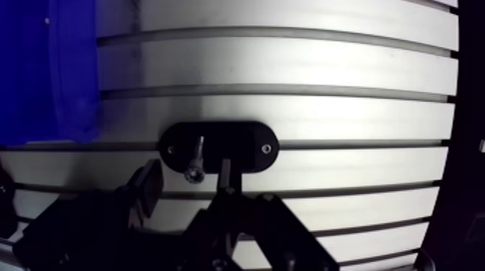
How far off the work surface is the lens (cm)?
23.6 cm
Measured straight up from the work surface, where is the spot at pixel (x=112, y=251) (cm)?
16.5 cm
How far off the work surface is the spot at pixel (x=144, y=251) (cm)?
15.8 cm
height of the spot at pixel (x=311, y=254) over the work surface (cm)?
16.1 cm
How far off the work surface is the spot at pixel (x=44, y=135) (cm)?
3.8 cm
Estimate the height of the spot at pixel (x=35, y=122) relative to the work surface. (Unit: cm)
1.6 cm
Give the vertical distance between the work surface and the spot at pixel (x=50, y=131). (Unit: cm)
3.4 cm
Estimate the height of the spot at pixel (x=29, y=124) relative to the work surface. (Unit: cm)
1.9 cm
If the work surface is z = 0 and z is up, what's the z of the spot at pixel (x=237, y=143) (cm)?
1.5 cm
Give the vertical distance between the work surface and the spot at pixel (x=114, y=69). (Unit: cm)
0.0 cm
